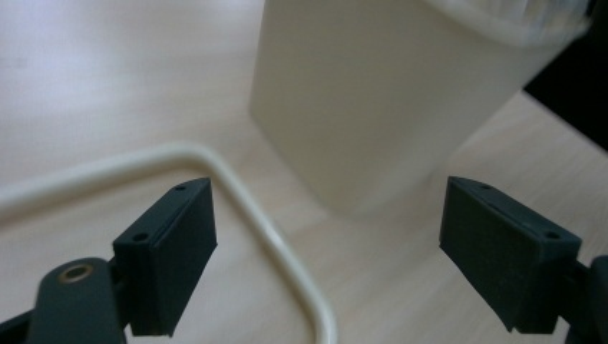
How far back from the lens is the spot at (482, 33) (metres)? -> 0.111 m
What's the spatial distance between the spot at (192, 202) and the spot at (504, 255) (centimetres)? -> 7.6 cm
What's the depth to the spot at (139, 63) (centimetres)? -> 25.7 cm
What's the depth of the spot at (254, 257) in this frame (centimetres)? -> 18.2 cm
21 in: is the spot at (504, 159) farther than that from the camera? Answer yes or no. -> no
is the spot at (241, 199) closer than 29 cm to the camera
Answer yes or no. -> yes
